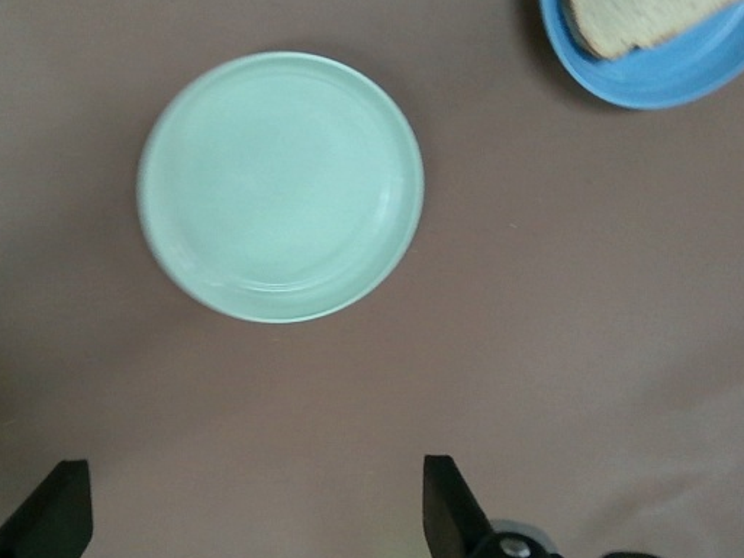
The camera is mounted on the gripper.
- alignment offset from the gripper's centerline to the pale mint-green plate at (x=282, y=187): 0.1 cm left, 9.2 cm up
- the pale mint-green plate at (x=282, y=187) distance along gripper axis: 26.2 cm
